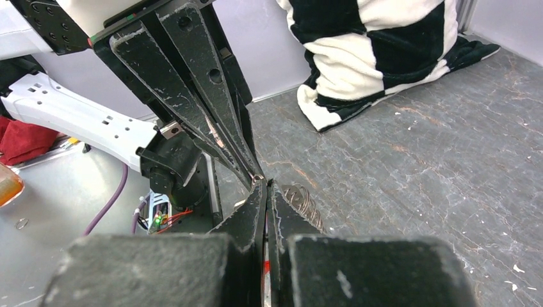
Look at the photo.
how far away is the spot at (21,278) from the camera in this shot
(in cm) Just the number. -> 45.7
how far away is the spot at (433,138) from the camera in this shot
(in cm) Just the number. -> 49.4
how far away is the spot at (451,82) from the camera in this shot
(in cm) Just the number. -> 58.1
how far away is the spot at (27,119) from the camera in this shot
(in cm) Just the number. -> 37.8
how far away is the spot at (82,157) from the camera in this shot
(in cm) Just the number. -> 64.7
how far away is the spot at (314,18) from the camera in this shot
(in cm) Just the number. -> 50.1
